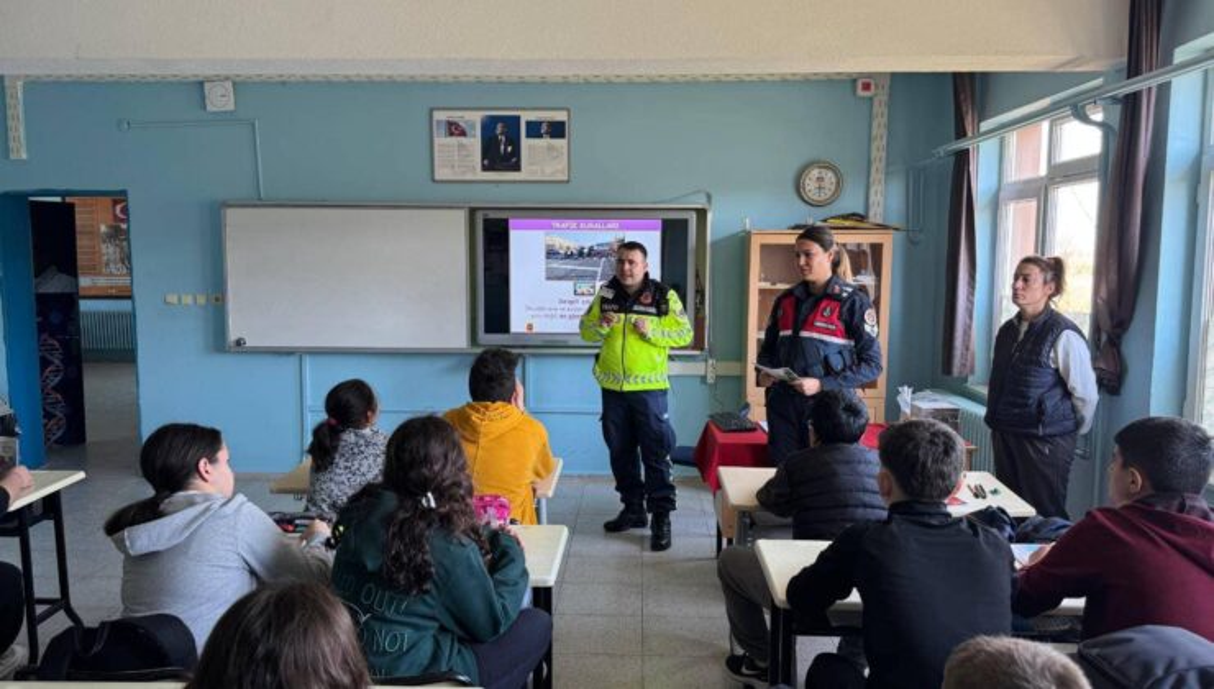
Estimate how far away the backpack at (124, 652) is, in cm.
159.6
